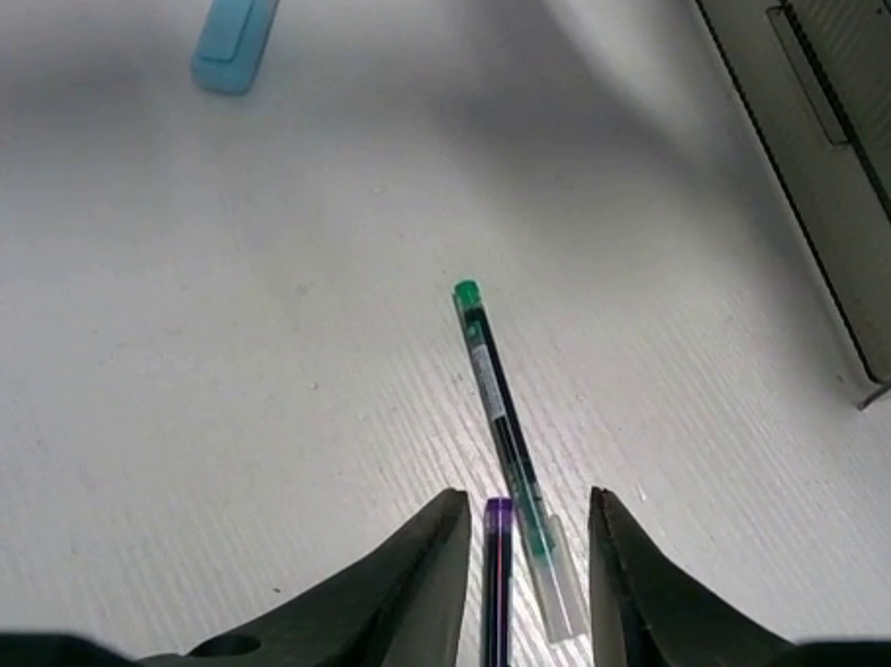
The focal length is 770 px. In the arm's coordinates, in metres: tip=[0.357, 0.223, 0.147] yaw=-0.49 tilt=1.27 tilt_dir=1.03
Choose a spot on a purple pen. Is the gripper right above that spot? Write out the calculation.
Purple pen: pixel (496, 579)
Spot straight below the gripper: (483, 607)
Offset right in the image ≈ 0.004 m
Offset up in the image ≈ 0.010 m
Image right, in the arm's axes = (cos(yaw), sin(yaw)) = (cos(-0.49), sin(-0.49)) = (0.882, -0.471)
Image up, in the arm's axes = (-sin(yaw), cos(yaw)) = (0.471, 0.882)
Move = offset right * image right + offset up * image up = 0.004 * (0.882, -0.471) + 0.010 * (0.471, 0.882) = (0.008, 0.007) m
Goal = tip + move = (0.357, 0.223) + (0.008, 0.007) = (0.365, 0.230) m
Distance to move = sqrt(0.008^2 + 0.007^2) = 0.011 m
Lined up (within 0.02 m)? 0.011 < 0.02, so yes
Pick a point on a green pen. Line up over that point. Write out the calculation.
Green pen: pixel (549, 560)
Spot straight below the gripper: (483, 607)
Offset right in the image ≈ 0.022 m
Offset up in the image ≈ 0.018 m
Image right, in the arm's axes = (cos(yaw), sin(yaw)) = (cos(-0.49), sin(-0.49)) = (0.882, -0.471)
Image up, in the arm's axes = (-sin(yaw), cos(yaw)) = (0.471, 0.882)
Move = offset right * image right + offset up * image up = 0.022 * (0.882, -0.471) + 0.018 * (0.471, 0.882) = (0.028, 0.006) m
Goal = tip + move = (0.357, 0.223) + (0.028, 0.006) = (0.385, 0.229) m
Distance to move = sqrt(0.028^2 + 0.006^2) = 0.029 m
Lined up to begin with (within 0.02 m)? 0.029 >= 0.02, so no
